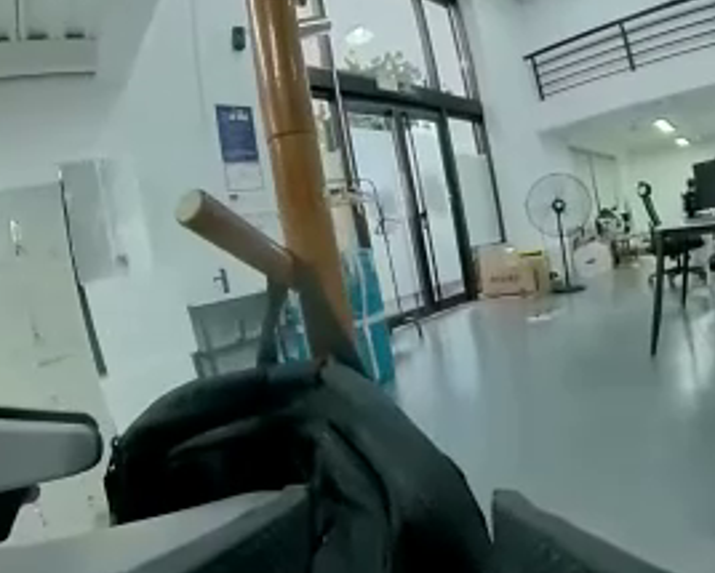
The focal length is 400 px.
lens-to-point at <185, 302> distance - 7.5 ft.
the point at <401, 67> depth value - 14.5 ft.
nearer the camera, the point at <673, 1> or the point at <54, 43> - The point at <54, 43>.
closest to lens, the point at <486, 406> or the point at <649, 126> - The point at <486, 406>.
